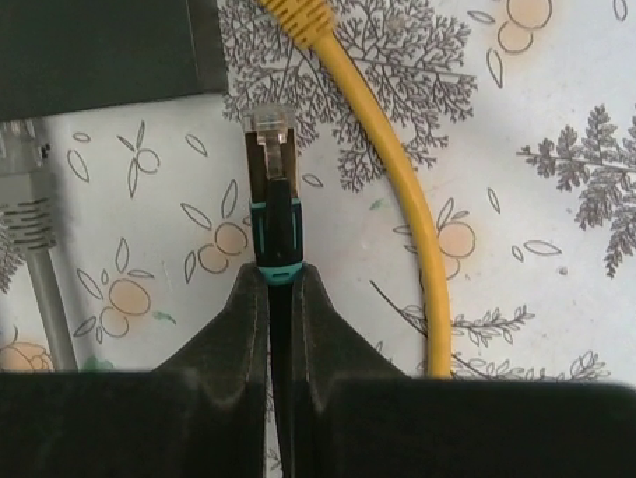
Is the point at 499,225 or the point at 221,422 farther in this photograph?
the point at 499,225

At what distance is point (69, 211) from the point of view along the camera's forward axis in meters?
0.155

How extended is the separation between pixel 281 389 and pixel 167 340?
48 millimetres

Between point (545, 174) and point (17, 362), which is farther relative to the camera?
point (17, 362)

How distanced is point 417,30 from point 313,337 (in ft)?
0.271

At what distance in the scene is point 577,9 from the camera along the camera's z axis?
0.129 m

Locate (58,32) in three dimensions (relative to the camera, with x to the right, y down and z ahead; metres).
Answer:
(-0.058, -0.046, 0.116)

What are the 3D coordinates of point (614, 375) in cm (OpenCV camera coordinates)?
(8.0, 3.7, 15.3)

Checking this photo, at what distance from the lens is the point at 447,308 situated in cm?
14.8

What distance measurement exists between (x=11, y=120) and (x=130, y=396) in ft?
0.382

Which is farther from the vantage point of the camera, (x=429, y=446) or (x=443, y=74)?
(x=443, y=74)

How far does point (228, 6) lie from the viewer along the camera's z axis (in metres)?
0.136

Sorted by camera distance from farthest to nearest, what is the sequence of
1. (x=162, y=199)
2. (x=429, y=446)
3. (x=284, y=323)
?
(x=162, y=199)
(x=284, y=323)
(x=429, y=446)

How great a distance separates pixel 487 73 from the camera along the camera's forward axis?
13.5cm

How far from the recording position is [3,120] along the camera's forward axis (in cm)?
12.5

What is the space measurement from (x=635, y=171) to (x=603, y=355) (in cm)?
5.0

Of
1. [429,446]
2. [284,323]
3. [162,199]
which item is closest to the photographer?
[429,446]

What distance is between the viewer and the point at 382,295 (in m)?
0.153

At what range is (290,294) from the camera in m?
0.126

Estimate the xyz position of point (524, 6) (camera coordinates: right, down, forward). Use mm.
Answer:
(49, -56, 130)

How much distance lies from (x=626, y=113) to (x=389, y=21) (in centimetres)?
6.2

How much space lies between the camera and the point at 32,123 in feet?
0.488
